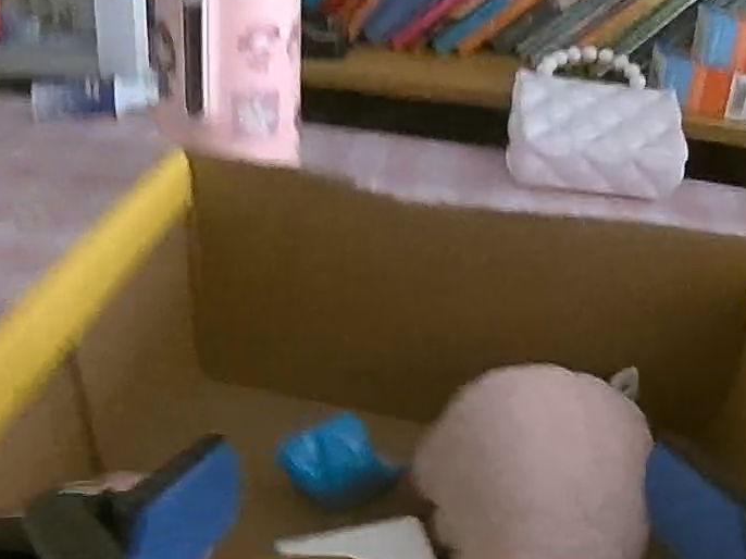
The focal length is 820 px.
If this photo were mirrored side-to-side, on which side of centre would the pink plush be: right or left?
Left
If you covered the left half of this photo with your hand, would most of the pink plush still be visible?
Yes
